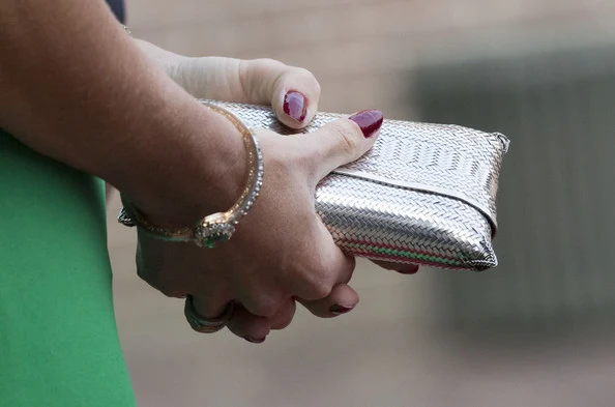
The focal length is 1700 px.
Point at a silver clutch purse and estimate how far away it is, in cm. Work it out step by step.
Position in the image: (410, 192)
Opposite edges: (207, 100), (495, 219)
Apparent size = √((495 - 207)² + (219 - 100)²) = 312 px
Physical size ≈ 15.5 cm
Depth = focal length × physical size / apparent size = 1700 × 15.5 / 312 = 84.5 cm
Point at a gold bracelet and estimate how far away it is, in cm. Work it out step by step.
Position in the image: (214, 221)
Opposite edges: (163, 239), (261, 153)
Apparent size = √((261 - 163)² + (239 - 153)²) = 130 px
Physical size ≈ 5.8 cm
Depth = focal length × physical size / apparent size = 1700 × 5.8 / 130 = 75.8 cm
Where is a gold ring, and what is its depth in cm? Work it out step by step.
Position in the image: (206, 322)
Opposite edges: (184, 314), (228, 321)
Apparent size = √((228 - 184)² + (321 - 314)²) = 45 px
Physical size ≈ 2.2 cm
Depth = focal length × physical size / apparent size = 1700 × 2.2 / 45 = 83.1 cm
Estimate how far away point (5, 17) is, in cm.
66.7
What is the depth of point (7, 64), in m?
0.68
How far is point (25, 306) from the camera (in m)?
0.69
